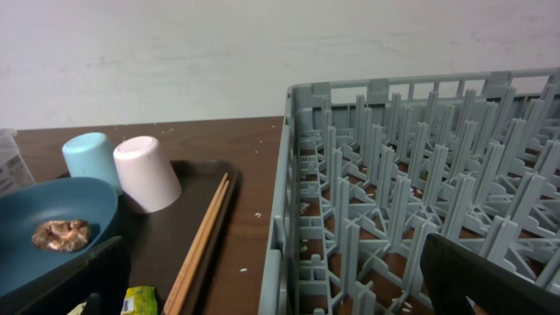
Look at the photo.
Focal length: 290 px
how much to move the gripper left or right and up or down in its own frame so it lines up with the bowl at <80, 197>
Left 25.8cm and down 13.0cm.
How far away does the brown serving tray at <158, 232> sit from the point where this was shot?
34.2cm.
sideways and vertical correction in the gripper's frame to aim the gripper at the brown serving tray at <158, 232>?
Left 14.5cm and down 15.4cm.
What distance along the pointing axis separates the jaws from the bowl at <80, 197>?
23.8cm.
